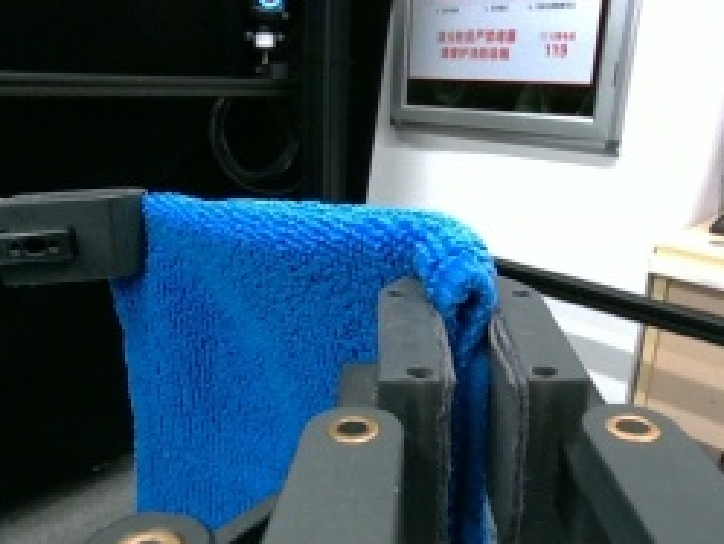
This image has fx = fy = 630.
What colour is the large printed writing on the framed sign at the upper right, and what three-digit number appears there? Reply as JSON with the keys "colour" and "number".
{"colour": "red", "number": "119"}
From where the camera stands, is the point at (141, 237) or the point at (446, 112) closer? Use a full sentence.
Checking the point at (141, 237) against the point at (446, 112), the one with less depth is the point at (141, 237).
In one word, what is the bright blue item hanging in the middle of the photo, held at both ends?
Towel
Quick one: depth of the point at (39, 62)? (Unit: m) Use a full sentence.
The estimated depth of the point at (39, 62) from the camera is 1.17 m.
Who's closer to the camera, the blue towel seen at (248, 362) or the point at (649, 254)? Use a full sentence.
Of the blue towel seen at (248, 362) and the point at (649, 254), the lower depth value goes to the blue towel seen at (248, 362).
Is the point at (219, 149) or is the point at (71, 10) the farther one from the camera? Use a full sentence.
Between the point at (219, 149) and the point at (71, 10), the greater distance from the camera belongs to the point at (219, 149).
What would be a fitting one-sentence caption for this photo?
A robot gripper holds one corner of a blue towel while another dark gripper holds the other end.
